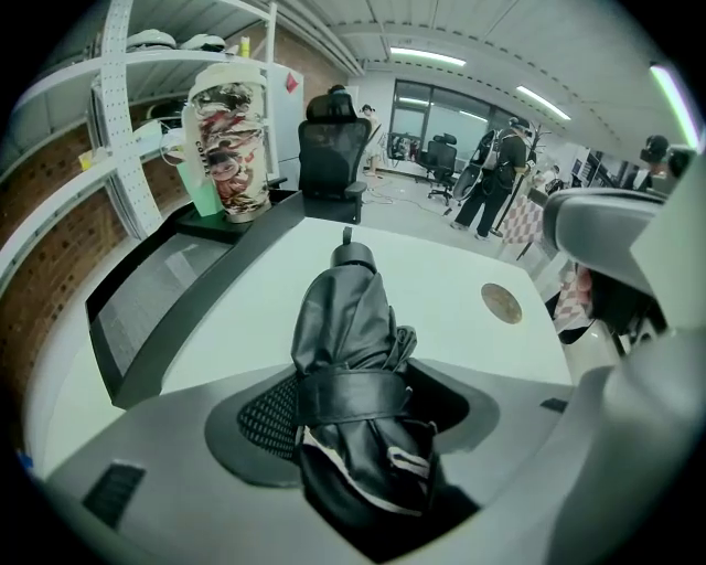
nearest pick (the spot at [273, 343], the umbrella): The umbrella.
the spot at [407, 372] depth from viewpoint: 8.6cm.
